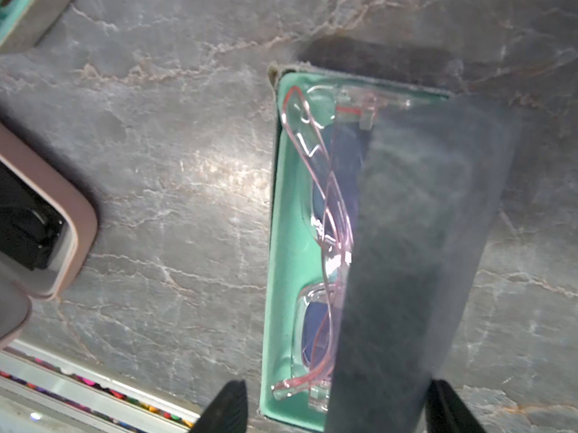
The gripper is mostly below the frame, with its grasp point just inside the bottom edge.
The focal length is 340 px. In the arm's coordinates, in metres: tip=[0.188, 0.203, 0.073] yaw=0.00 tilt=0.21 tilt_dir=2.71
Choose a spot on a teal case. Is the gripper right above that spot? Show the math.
Teal case: pixel (281, 229)
Spot straight below the gripper: (334, 404)
Offset right in the image ≈ -0.031 m
Offset up in the image ≈ 0.025 m
Image right, in the arm's axes = (cos(yaw), sin(yaw)) = (cos(0.00), sin(0.00)) = (1.000, 0.000)
Image up, in the arm's axes = (-sin(yaw), cos(yaw)) = (0.000, 1.000)
Move = offset right × image right + offset up × image up = -0.031 × (1.000, 0.000) + 0.025 × (0.000, 1.000) = (-0.031, 0.025) m
Goal = tip + move = (0.188, 0.203) + (-0.031, 0.025) = (0.157, 0.228) m
Length of the move = √((-0.031)² + 0.025²) = 0.040 m
Lined up (within 0.02 m)? 0.040 ≥ 0.02, so no
